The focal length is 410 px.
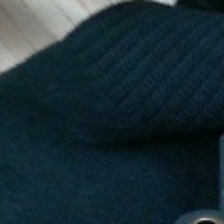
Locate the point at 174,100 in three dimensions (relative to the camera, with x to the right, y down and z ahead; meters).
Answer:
(0.017, -0.003, 0.111)

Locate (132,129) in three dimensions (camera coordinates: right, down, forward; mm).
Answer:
(6, 5, 118)

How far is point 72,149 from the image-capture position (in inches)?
5.06

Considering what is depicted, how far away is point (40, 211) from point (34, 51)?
0.210 feet

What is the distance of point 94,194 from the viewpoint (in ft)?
0.342

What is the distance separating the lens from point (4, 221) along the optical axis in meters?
0.120

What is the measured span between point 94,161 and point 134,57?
0.097 ft

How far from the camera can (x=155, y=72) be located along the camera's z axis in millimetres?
111

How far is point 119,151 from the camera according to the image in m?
0.110

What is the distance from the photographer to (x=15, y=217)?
0.117 metres

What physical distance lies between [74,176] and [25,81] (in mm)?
37

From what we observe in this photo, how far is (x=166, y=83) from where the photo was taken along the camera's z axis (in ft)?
0.364

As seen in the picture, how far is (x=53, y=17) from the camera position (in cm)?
16.0

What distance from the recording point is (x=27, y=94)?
0.448 ft

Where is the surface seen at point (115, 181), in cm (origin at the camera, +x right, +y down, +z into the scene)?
(0.1, 1.7, 10.5)
